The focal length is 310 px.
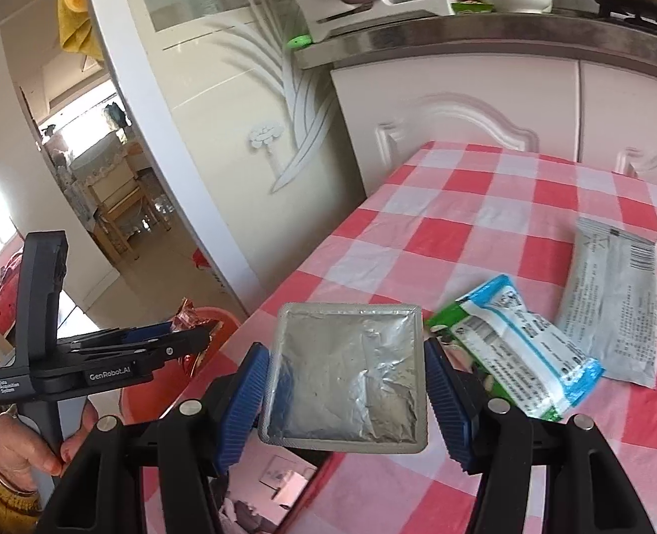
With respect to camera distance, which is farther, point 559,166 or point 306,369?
point 559,166

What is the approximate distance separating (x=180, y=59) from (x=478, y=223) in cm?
47.5

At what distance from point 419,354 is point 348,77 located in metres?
0.492

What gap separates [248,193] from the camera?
1.728 feet

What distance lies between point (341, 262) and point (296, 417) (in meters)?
0.208

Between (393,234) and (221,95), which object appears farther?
(221,95)

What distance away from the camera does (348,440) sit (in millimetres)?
98

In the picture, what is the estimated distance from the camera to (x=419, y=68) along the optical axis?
370 mm

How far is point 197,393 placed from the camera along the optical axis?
0.785ft

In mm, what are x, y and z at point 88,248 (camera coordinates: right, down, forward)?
(-1767, -132, 1745)

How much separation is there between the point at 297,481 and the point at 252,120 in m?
0.524

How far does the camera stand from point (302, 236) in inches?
25.77

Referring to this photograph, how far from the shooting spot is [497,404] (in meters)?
0.070

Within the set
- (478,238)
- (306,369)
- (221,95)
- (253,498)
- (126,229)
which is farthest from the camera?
(126,229)

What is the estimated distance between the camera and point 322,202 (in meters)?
0.670

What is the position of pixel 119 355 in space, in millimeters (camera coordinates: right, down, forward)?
(-122, 51, 142)

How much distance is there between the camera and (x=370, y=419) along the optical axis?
0.100 metres
